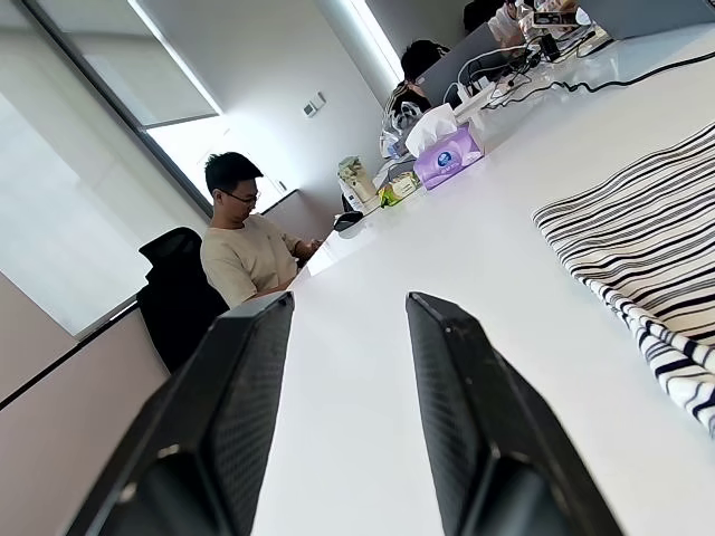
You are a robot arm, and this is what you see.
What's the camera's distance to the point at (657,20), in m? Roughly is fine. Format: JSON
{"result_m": 0.50}

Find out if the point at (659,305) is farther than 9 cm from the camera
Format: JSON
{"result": true}

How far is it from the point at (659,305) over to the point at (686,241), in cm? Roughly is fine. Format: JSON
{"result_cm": 5}

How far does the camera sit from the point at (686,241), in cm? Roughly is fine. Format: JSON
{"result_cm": 19}

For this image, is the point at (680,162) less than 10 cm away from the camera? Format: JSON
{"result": false}

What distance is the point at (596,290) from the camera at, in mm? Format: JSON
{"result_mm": 201}

